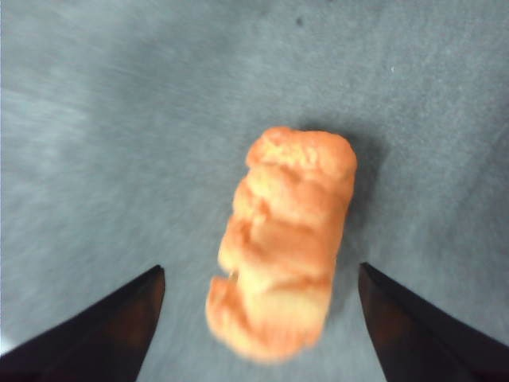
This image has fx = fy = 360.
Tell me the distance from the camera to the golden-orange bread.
15.8 cm.
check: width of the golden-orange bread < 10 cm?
Yes.
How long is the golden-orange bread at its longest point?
10.9 cm.
